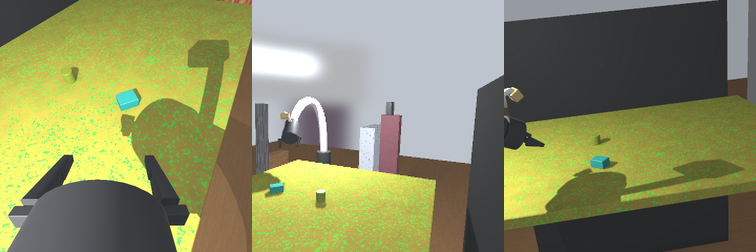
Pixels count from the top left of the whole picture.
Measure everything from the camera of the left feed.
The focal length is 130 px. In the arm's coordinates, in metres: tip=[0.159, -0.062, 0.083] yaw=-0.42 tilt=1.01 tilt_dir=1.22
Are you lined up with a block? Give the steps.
Block: at (127, 100)
Spot straight below the gripper: (121, 177)
Gap right in the image ≈ 0.013 m
Gap up in the image ≈ 0.159 m
Image right, in the arm's axes = (cos(yaw), sin(yaw)) = (cos(-0.42), sin(-0.42)) = (0.913, -0.408)
Image up, in the arm's axes = (-sin(yaw), cos(yaw)) = (0.408, 0.913)
Move = gap right × image right + gap up × image up = 0.013 × (0.913, -0.408) + 0.159 × (0.408, 0.913) = (0.077, 0.140) m
Goal = tip + move = (0.159, -0.062) + (0.077, 0.140) = (0.236, 0.078) m
Distance to move = √(0.077² + 0.140²) = 0.160 m
Lined up (within 0.02 m)? 0.160 ≥ 0.02, so no
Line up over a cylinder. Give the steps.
Cylinder: at (68, 75)
Spot straight below the gripper: (121, 177)
Gap right in the image ≈ -0.140 m
Gap up in the image ≈ 0.249 m
Image right, in the arm's axes = (cos(yaw), sin(yaw)) = (cos(-0.42), sin(-0.42)) = (0.913, -0.408)
Image up, in the arm's axes = (-sin(yaw), cos(yaw)) = (0.408, 0.913)
Move = gap right × image right + gap up × image up = -0.140 × (0.913, -0.408) + 0.249 × (0.408, 0.913) = (-0.026, 0.284) m
Goal = tip + move = (0.159, -0.062) + (-0.026, 0.284) = (0.133, 0.222) m
Distance to move = √((-0.026)² + 0.284²) = 0.285 m
Lined up before moving (within 0.02 m)? 0.285 ≥ 0.02, so no
